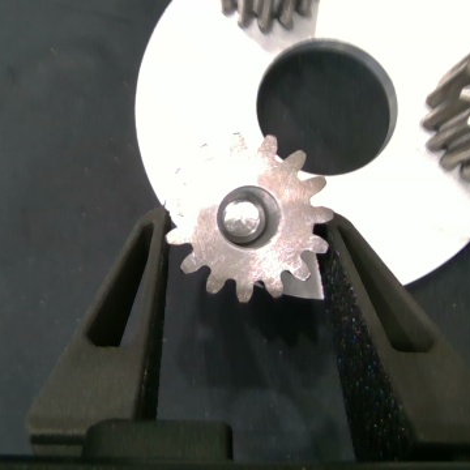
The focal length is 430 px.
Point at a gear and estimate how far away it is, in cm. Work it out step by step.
Location: (246, 216)
Edge pixels: (172, 218), (332, 218)
Size in pixels = 332 - 172 = 160 px
True size ≈ 4.0 cm
Depth = focal length × true size / size in pixels = 430 × 4.0 / 160 = 10.8 cm
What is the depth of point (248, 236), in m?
0.11
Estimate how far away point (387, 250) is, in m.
0.16
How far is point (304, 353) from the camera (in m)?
0.16
